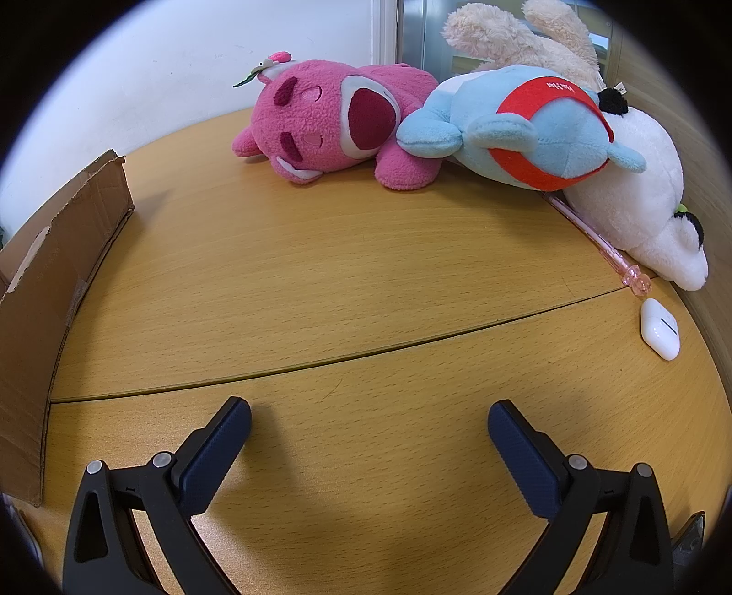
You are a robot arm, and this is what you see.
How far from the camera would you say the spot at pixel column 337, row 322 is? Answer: 14.4 centimetres
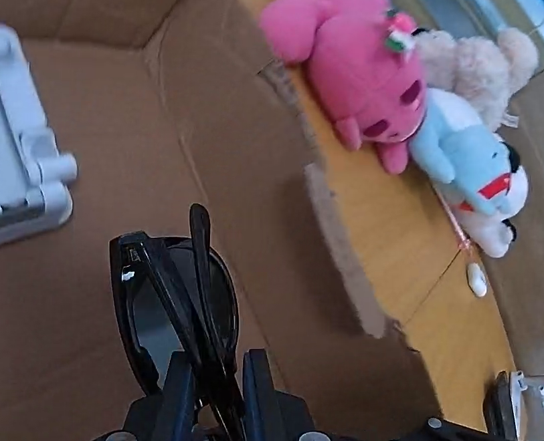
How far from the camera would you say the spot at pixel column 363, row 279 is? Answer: 17.8 centimetres
